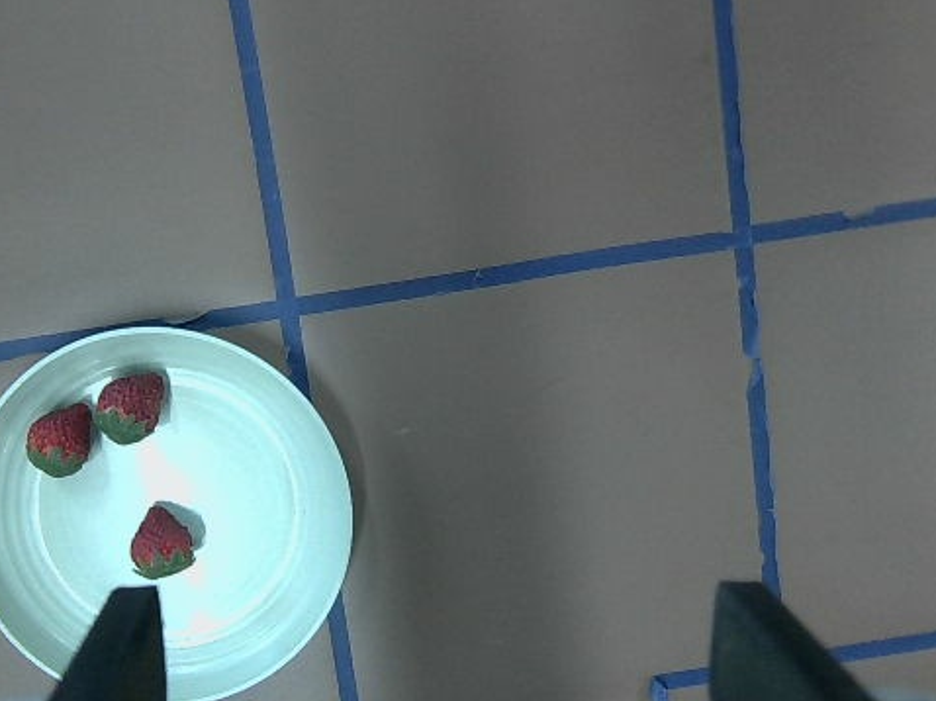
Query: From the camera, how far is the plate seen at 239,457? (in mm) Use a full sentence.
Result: Measured from the camera, the plate seen at 239,457 is 482 mm away.
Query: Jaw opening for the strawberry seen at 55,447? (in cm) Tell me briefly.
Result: In reality, the strawberry seen at 55,447 is 3 cm wide.
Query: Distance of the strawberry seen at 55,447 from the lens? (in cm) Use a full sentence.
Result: Along the camera's viewing axis, the strawberry seen at 55,447 is 45 cm out.
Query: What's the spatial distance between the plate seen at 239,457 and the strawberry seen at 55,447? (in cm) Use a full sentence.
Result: The actual distance between the plate seen at 239,457 and the strawberry seen at 55,447 is close to 9 cm.
